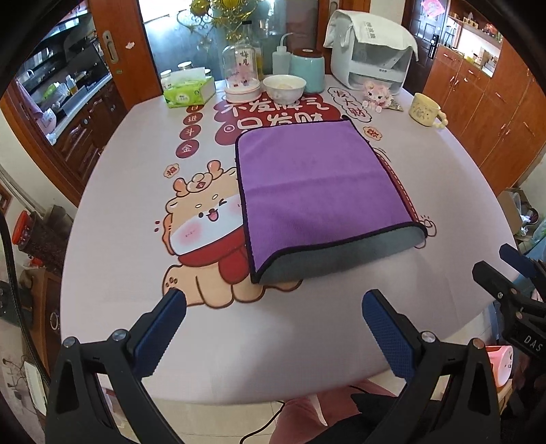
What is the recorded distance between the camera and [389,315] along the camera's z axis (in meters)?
0.079

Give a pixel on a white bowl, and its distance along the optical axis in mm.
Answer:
(285,89), 419 mm

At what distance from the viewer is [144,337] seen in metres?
0.064

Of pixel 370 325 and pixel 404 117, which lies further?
pixel 404 117

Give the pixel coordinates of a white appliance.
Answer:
(372, 51)

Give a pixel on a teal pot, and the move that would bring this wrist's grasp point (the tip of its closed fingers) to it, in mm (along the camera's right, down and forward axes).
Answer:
(307, 70), offset (100, -476, 316)

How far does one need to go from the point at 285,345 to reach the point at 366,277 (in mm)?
145

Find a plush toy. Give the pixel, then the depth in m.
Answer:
(375, 96), 0.451 m

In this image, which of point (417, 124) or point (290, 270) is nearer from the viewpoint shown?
point (290, 270)

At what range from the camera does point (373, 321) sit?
92 millimetres

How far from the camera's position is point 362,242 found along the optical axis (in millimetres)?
285

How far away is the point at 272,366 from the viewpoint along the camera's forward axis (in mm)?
224

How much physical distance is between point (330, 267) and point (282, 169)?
189 mm

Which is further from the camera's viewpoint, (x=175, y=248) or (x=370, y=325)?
(x=175, y=248)

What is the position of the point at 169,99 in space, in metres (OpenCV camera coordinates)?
(-0.308, -0.395, 0.486)

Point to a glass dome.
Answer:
[241, 73]

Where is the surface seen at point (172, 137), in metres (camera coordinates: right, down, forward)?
(-0.241, -0.230, 0.436)

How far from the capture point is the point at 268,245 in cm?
29.4

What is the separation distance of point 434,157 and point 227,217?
53.3 centimetres

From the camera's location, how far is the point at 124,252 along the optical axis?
0.975 feet

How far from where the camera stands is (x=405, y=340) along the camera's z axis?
0.061m

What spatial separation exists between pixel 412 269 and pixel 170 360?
0.383 meters

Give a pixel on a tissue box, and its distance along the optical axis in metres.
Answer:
(189, 91), 0.458 metres
